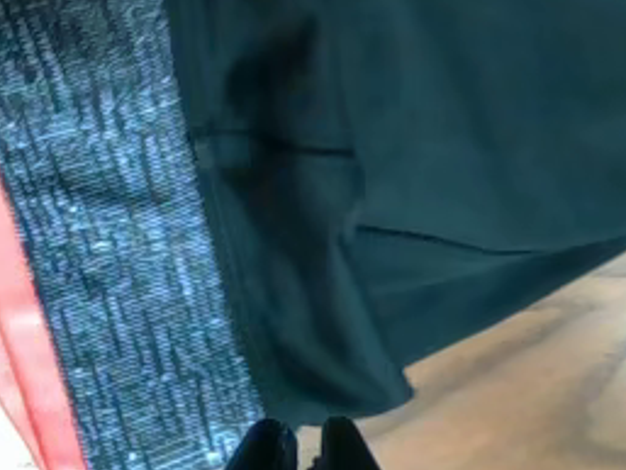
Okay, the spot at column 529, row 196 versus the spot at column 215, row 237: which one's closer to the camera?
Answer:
That's the spot at column 215, row 237.
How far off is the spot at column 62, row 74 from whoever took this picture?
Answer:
Estimated at 145mm.
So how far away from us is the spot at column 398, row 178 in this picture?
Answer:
Roughly 197mm from the viewpoint.
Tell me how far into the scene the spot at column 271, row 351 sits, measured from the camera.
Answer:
Depth: 193mm.
